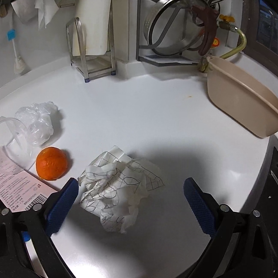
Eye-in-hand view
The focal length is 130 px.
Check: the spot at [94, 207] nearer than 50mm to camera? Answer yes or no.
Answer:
no
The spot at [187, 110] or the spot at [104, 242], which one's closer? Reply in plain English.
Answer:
Looking at the spot at [104, 242] and the spot at [187, 110], what sits nearer the lens is the spot at [104, 242].
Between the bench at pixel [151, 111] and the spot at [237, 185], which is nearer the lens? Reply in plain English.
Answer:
The nearer to the camera, of the spot at [237, 185] and the bench at pixel [151, 111], is the spot at [237, 185].
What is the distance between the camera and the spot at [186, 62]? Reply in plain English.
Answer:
Along the camera's viewing axis, the spot at [186, 62] is 266mm out.
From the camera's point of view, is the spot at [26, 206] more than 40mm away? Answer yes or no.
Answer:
yes
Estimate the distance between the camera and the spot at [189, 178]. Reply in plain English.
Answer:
The spot at [189, 178] sits 105mm from the camera.
